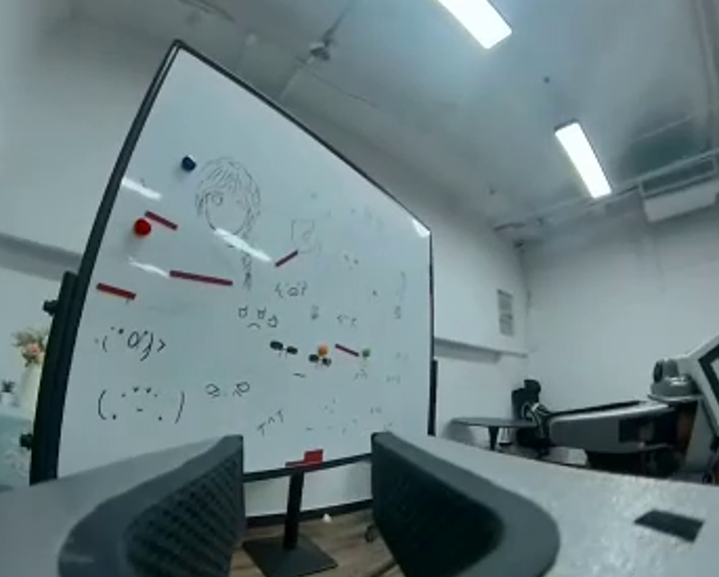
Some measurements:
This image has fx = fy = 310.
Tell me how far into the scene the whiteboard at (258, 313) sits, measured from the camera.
~0.64 m
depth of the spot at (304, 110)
~2.49 m
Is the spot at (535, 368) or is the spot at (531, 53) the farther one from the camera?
The spot at (535, 368)
